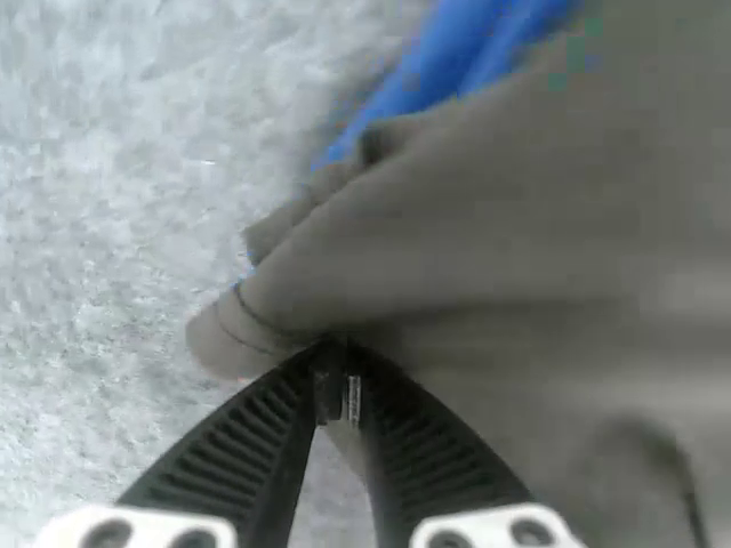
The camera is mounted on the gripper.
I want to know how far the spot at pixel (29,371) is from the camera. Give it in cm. 19 cm
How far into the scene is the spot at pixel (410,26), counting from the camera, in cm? 14 cm
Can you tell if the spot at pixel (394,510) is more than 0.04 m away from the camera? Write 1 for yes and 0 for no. 1
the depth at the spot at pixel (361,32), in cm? 14 cm
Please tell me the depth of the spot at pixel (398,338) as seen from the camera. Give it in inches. 5 in
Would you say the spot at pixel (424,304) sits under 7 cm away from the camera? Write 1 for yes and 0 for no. 0
